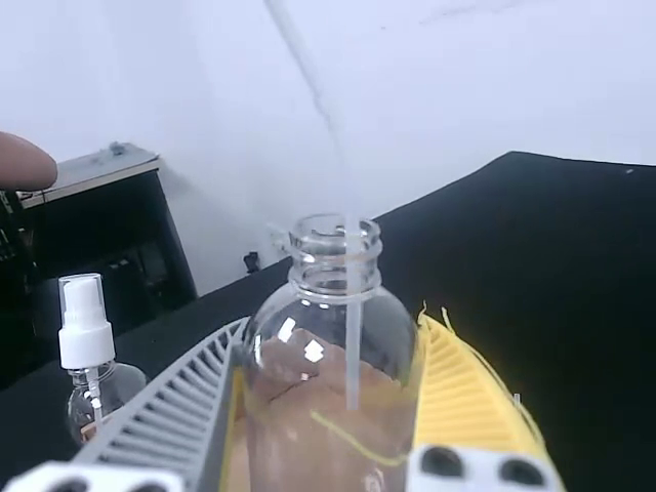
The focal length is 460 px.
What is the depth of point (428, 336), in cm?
11.6
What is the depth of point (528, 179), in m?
0.64
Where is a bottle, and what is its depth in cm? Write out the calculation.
Pixel: (315, 443)
Endpoints: (245, 353), (416, 353)
Size in the image = 416 - 245 = 171 px
True size: about 4.1 cm
Distance from the camera = focal length * true size / size in the image = 460 * 4.1 / 171 = 11.0 cm
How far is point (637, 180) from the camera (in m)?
0.57
